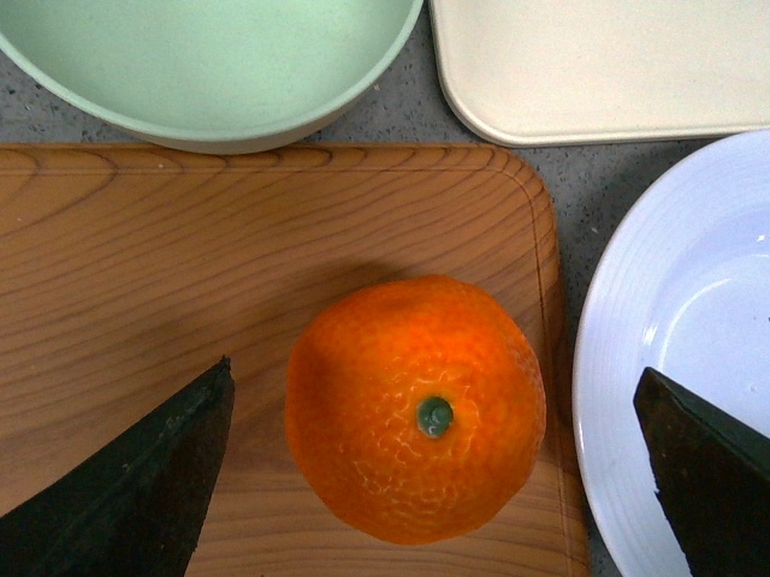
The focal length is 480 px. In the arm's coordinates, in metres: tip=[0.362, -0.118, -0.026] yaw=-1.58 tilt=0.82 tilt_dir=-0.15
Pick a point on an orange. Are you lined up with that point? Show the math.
Orange: at (415, 399)
Going straight down, the gripper lands at: (421, 386)
Error right in the picture ≈ -0.002 m
Error up in the picture ≈ -0.003 m
Picture right, in the arm's axes = (cos(yaw), sin(yaw)) = (cos(-1.58), sin(-1.58)) = (-0.009, -1.000)
Picture up, in the arm's axes = (-sin(yaw), cos(yaw)) = (1.000, -0.009)
Move = error right * picture right + error up * picture up = -0.002 * (-0.009, -1.000) + (-0.003) * (1.000, -0.009) = (-0.003, 0.002) m
Target = tip + move = (0.362, -0.118) + (-0.003, 0.002) = (0.359, -0.116) m
Distance to move = sqrt((-0.003)^2 + 0.002^2) = 0.004 m
Lined up (within 0.02 m)? 0.004 < 0.02, so yes
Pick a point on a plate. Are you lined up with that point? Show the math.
Plate: at (677, 301)
Going straight down, the gripper lands at: (421, 386)
Error right in the picture ≈ 0.130 m
Error up in the picture ≈ 0.046 m
Picture right, in the arm's axes = (cos(yaw), sin(yaw)) = (cos(-1.58), sin(-1.58)) = (-0.009, -1.000)
Picture up, in the arm's axes = (-sin(yaw), cos(yaw)) = (1.000, -0.009)
Move = error right * picture right + error up * picture up = 0.130 * (-0.009, -1.000) + 0.046 * (1.000, -0.009) = (0.045, -0.130) m
Target = tip + move = (0.362, -0.118) + (0.045, -0.130) = (0.407, -0.248) m
Distance to move = sqrt(0.045^2 + (-0.130)^2) = 0.138 m
Lined up (within 0.02 m)? 0.138 >= 0.02, so no
